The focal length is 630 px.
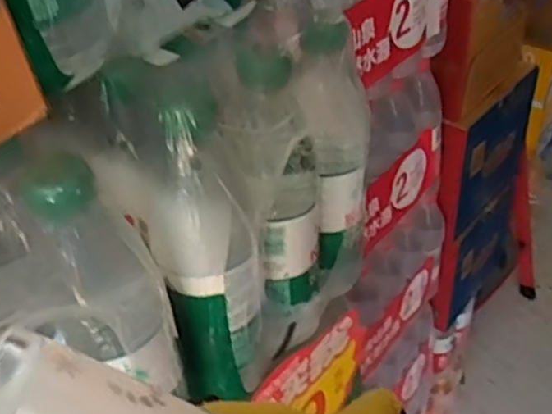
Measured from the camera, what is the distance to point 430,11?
0.738 meters

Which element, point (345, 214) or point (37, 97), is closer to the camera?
point (37, 97)

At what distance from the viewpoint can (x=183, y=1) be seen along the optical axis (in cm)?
37.3

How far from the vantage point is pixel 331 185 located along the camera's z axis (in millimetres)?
448

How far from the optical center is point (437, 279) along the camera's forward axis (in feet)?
3.429

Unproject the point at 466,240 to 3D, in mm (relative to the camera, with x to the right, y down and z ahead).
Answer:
(324, 57, 1070)

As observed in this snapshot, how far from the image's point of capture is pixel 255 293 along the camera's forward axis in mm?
395

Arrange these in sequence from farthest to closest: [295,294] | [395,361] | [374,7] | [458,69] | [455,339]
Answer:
[455,339] → [395,361] → [458,69] → [374,7] → [295,294]

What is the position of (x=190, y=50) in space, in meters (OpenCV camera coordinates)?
(-0.051, -0.094, 0.377)

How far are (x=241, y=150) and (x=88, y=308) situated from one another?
0.129 m

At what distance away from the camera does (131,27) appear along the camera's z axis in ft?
1.162

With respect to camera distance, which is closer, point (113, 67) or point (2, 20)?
point (2, 20)

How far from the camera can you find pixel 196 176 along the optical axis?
342 millimetres

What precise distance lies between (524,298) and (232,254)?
175.8 cm

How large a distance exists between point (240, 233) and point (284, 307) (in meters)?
0.099

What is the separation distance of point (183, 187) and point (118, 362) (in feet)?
0.328

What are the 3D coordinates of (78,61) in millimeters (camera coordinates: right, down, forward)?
(-114, -84, 363)

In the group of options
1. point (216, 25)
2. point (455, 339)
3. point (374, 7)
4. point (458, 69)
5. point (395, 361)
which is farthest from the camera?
point (455, 339)

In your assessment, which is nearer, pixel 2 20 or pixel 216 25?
pixel 2 20

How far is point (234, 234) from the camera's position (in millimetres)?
360

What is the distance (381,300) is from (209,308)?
0.566 metres

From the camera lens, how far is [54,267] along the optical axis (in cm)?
30.8

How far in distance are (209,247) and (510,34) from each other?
0.703m
